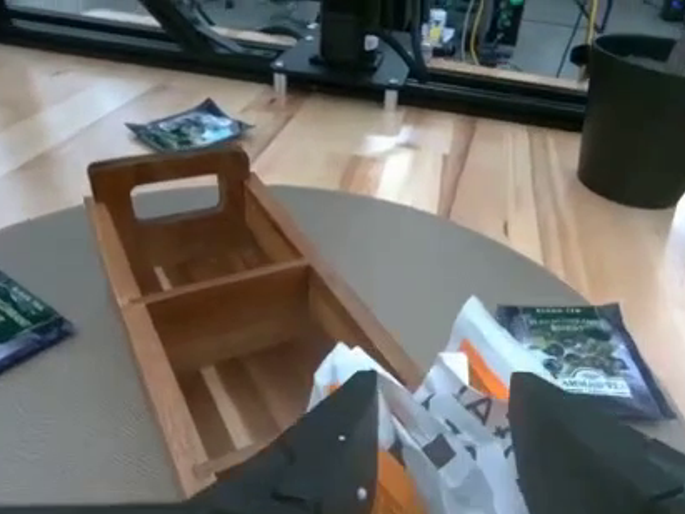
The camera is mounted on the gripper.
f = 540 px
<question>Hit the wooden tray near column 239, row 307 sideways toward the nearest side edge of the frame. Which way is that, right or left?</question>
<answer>Left.</answer>
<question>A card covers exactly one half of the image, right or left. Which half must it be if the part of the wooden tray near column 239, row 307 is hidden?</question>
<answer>Left.</answer>
